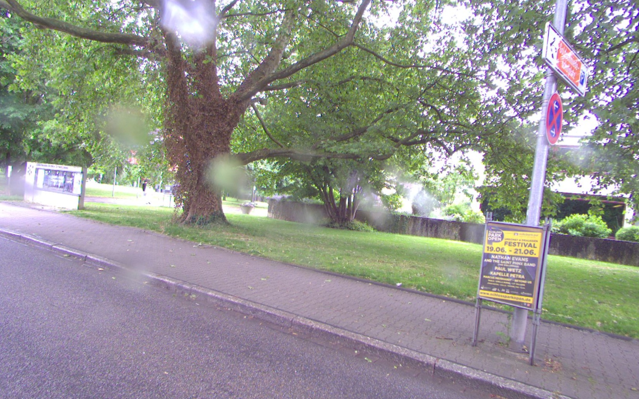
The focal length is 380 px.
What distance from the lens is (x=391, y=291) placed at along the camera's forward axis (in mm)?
7272

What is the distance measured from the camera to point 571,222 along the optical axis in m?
23.0

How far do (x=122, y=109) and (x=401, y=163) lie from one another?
1451 cm

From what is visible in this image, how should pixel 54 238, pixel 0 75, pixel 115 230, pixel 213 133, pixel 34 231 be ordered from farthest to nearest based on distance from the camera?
pixel 0 75, pixel 213 133, pixel 115 230, pixel 34 231, pixel 54 238

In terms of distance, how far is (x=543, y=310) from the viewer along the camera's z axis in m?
4.20

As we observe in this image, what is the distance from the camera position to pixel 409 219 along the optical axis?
26.1 m

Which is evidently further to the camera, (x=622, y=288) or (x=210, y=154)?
(x=210, y=154)

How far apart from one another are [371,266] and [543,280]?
5033 mm

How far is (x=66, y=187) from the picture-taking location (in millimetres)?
16901

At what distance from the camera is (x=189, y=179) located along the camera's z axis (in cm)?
1295

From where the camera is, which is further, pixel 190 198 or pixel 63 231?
pixel 190 198

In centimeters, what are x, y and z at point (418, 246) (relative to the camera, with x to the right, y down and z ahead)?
(450, 206, 1726)

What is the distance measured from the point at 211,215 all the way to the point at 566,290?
10.8 m

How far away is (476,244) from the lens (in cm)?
2214

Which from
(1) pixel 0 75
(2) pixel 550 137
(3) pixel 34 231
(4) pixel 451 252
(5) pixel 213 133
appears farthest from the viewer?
(1) pixel 0 75

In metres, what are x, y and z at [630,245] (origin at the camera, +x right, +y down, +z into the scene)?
(17.23, 2.45, 20.99)

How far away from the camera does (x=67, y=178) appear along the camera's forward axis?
16.9 metres

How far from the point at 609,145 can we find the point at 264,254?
7.28m

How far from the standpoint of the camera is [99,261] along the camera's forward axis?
774cm

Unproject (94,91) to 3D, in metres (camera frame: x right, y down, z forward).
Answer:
(-10.02, -4.60, 17.55)

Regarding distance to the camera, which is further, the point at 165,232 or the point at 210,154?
the point at 210,154

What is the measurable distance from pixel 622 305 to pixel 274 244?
27.7 feet

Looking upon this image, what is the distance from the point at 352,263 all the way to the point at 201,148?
6.79 metres
